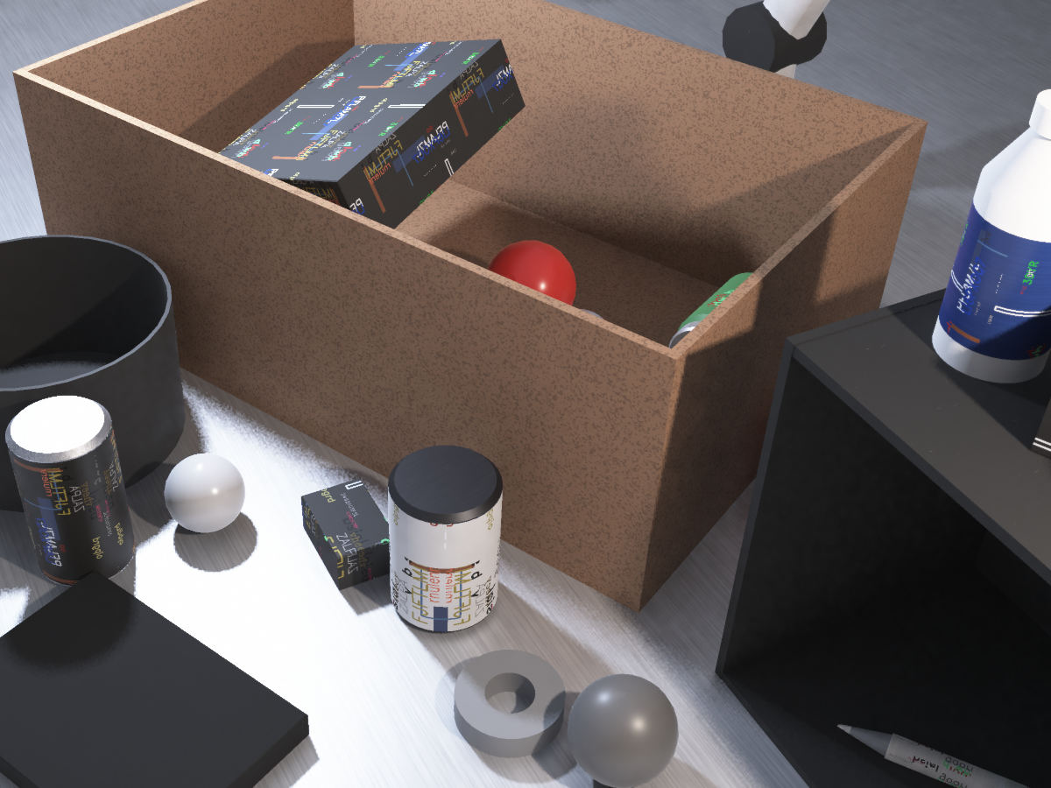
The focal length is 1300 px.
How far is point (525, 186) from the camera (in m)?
1.300
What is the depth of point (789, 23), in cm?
119.9
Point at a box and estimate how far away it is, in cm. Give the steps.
Location: (348, 532)
Edge pixels: (332, 487), (365, 581)
Size in pixels = sqrt((365 - 332)^2 + (581 - 487)^2) = 100 px
Physical size: about 7.4 cm
Depth = focal length * physical size / size in pixels = 1300 * 7.4 / 100 = 96.2 cm
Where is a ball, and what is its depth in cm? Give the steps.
Location: (623, 730)
Edge pixels: (567, 730), (678, 730)
Size in pixels = 678 - 567 = 111 px
Physical size: about 6.5 cm
Depth = focal length * physical size / size in pixels = 1300 * 6.5 / 111 = 76.1 cm
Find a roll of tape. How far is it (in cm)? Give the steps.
Location: (505, 727)
Edge pixels: (454, 703), (564, 703)
Size in pixels = 564 - 454 = 110 px
Physical size: about 6.9 cm
Depth = focal length * physical size / size in pixels = 1300 * 6.9 / 110 = 81.5 cm
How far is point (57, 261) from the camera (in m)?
1.043
